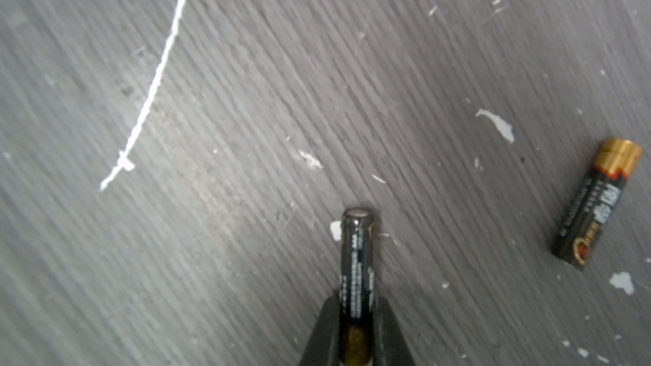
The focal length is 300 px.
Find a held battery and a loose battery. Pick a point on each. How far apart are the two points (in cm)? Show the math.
Held battery: pixel (356, 265), depth ~ 9.2 cm
Loose battery: pixel (596, 201), depth ~ 9.9 cm
Difference across the image ~ 8.1 cm
Depth difference = 9.9 - 9.2 = 0.7 cm
Distance = sqrt(difference across the image**2 + depth difference**2) = sqrt(8.1**2 + 0.7**2) = 8.1 cm
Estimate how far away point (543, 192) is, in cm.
10.6
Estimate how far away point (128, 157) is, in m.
0.089
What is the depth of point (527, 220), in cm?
10.6
